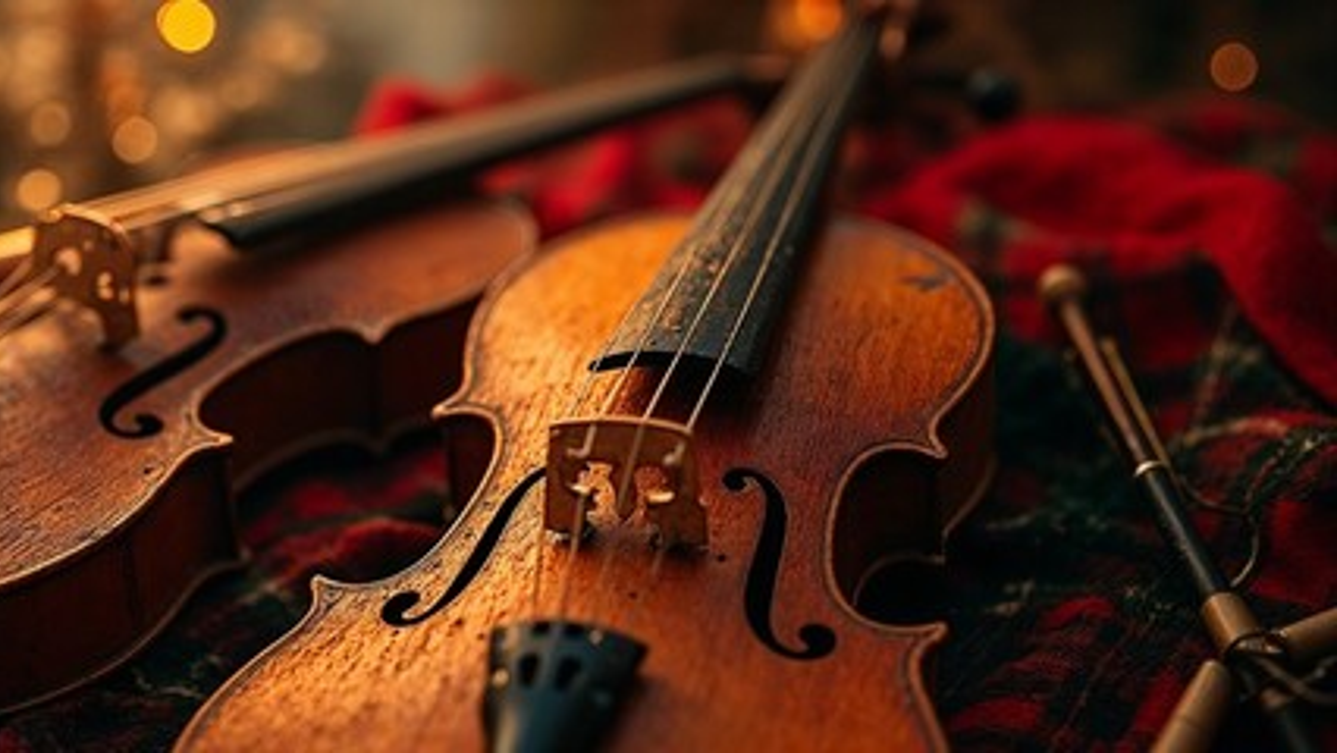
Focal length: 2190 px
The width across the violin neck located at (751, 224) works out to 35 millimeters.
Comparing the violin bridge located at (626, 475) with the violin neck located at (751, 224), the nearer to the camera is the violin bridge.
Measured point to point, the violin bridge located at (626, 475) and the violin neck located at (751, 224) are 181 millimeters apart.
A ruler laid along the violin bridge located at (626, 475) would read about 44 millimeters.
